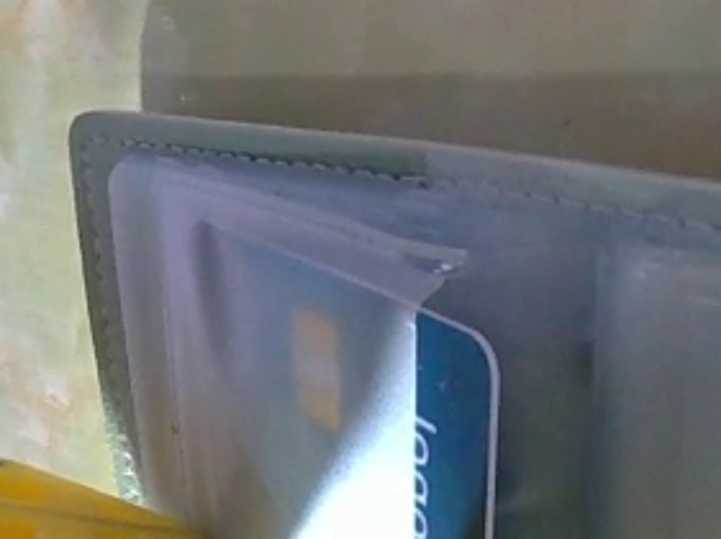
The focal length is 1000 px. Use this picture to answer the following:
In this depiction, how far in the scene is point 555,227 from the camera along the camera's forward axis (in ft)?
0.307

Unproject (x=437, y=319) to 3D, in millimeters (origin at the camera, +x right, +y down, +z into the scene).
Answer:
(7, 4, 86)

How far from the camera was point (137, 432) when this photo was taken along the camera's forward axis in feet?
0.458

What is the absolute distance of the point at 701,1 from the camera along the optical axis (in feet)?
0.276

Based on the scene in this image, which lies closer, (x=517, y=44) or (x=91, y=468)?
(x=517, y=44)

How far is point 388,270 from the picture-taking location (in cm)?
10.0

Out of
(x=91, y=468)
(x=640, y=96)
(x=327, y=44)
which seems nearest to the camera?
(x=640, y=96)

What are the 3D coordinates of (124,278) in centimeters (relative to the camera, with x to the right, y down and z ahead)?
(-3.1, 0.1, 13.3)

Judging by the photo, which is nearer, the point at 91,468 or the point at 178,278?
the point at 178,278

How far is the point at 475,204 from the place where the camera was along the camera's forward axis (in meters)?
0.100

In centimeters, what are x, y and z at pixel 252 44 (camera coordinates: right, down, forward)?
(-1.2, -2.6, 11.9)

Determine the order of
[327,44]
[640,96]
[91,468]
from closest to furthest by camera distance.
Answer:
[640,96], [327,44], [91,468]

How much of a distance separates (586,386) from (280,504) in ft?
0.143

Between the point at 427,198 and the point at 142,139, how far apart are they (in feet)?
0.148

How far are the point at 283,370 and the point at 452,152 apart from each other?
0.031 m

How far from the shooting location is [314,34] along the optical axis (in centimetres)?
11.3

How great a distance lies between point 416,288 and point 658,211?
2.3 cm

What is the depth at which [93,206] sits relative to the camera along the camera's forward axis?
13.7cm

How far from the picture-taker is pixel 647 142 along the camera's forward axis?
89 millimetres

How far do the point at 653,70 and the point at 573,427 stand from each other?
3.3cm

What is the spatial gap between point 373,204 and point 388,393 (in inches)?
0.80

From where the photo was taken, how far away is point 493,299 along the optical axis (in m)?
0.094
